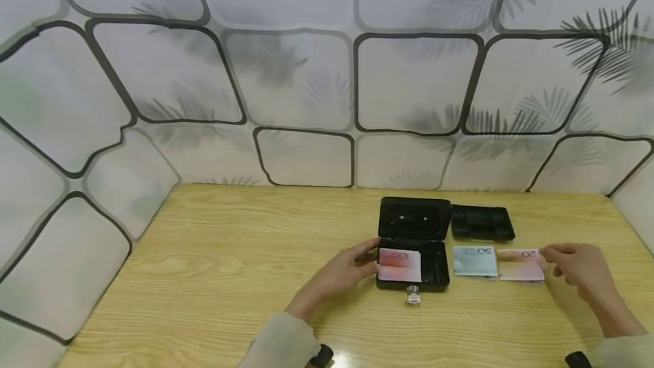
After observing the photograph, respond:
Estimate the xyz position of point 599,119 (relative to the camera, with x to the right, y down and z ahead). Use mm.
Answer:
(495, -130, 548)

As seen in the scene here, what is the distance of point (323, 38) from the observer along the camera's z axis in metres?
0.482

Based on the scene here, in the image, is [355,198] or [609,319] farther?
[355,198]

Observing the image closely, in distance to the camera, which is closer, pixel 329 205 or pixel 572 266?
pixel 572 266

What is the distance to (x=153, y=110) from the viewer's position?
24.38 inches

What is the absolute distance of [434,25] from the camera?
0.451 metres

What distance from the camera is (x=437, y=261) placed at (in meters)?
0.582

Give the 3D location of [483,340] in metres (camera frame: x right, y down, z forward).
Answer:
(0.242, 0.270, 0.488)

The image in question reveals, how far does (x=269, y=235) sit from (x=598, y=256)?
0.559 meters

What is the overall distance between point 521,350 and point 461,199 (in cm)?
32.2

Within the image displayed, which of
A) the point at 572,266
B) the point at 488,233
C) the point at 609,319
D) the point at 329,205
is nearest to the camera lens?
the point at 609,319

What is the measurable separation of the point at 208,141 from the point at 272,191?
0.590 ft

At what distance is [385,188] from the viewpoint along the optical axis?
75.0 centimetres

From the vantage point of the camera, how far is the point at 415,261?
588 mm

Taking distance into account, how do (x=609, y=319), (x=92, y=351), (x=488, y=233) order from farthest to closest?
1. (x=488, y=233)
2. (x=92, y=351)
3. (x=609, y=319)

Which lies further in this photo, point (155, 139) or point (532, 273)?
point (155, 139)

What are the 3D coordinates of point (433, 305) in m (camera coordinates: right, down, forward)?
(0.177, 0.225, 0.535)

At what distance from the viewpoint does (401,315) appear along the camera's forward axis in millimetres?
528

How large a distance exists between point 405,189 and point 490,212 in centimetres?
19.1

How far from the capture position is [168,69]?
1.803ft

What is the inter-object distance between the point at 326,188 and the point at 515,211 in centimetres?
41.2

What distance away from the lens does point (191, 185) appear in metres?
0.779

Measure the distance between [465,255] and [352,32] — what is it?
46.2cm
